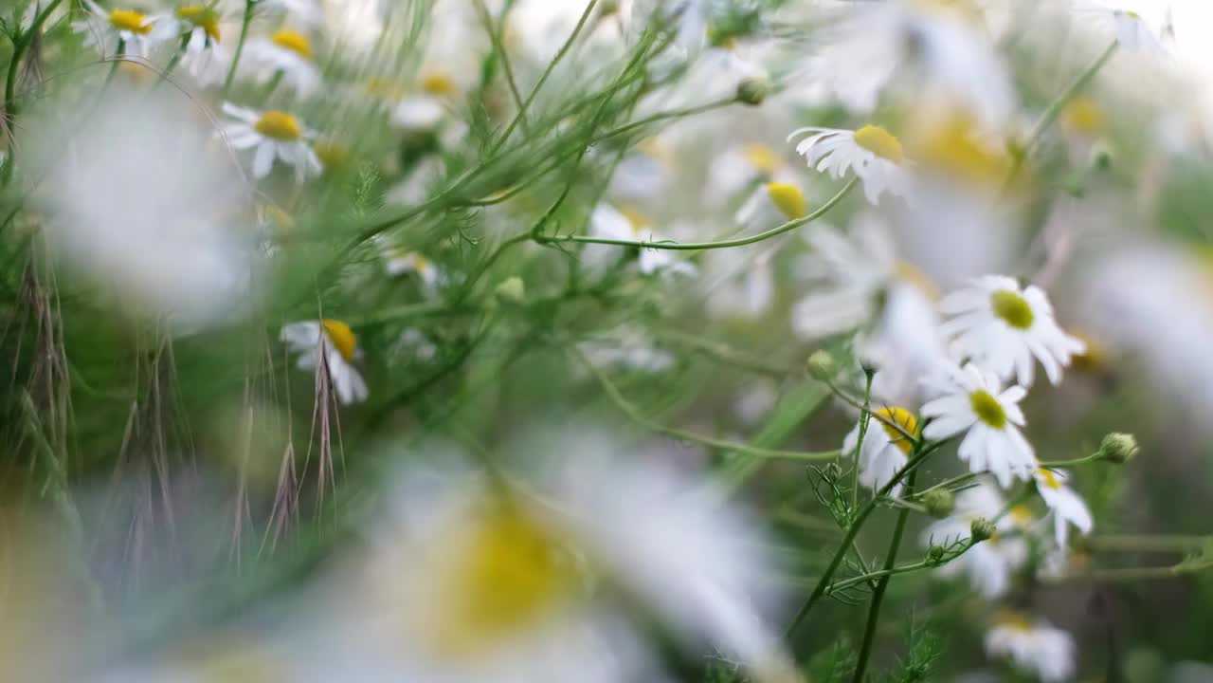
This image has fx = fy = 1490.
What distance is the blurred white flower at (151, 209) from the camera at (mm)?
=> In camera coordinates, the blurred white flower at (151, 209) has a depth of 151 mm.
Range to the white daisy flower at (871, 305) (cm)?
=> From where the picture was taken, the white daisy flower at (871, 305) is about 23.0 cm away.
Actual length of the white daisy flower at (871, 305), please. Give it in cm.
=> In real life, the white daisy flower at (871, 305) is about 3.1 cm long.
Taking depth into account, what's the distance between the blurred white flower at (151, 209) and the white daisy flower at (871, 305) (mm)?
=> Measured point to point, the blurred white flower at (151, 209) and the white daisy flower at (871, 305) are 118 mm apart.
